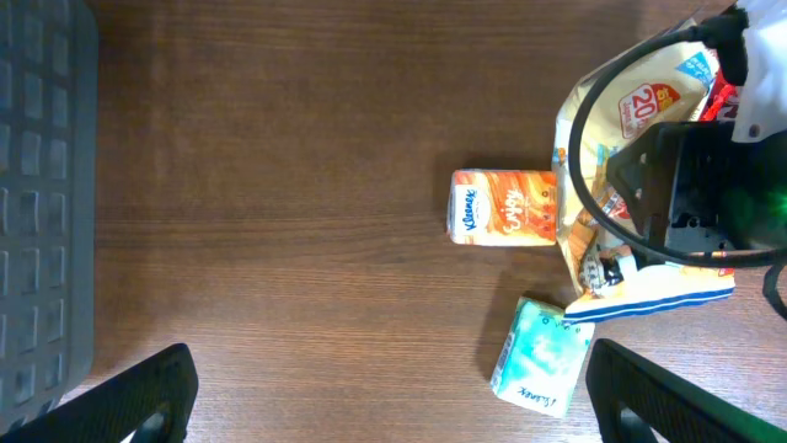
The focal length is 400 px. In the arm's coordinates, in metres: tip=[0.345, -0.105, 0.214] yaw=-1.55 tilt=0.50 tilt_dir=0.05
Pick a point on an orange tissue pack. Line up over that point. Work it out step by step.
Orange tissue pack: at (501, 201)
Where the gripper would land: (397, 276)
Error right in the picture: about 0.075 m
Error up in the picture: about 0.058 m
Picture right, in the arm's axes = (cos(yaw), sin(yaw)) = (cos(-1.55), sin(-1.55)) = (0.021, -1.000)
Picture up, in the arm's axes = (-sin(yaw), cos(yaw)) = (1.000, 0.021)
Move = error right * picture right + error up * picture up = 0.075 * (0.021, -1.000) + 0.058 * (1.000, 0.021) = (0.060, -0.074) m
New position = tip + move = (0.345, -0.105) + (0.060, -0.074) = (0.405, -0.179) m
Length of the move = sqrt(0.060^2 + (-0.074)^2) = 0.095 m
Already lined up (within 0.02 m)? 0.095 >= 0.02, so no
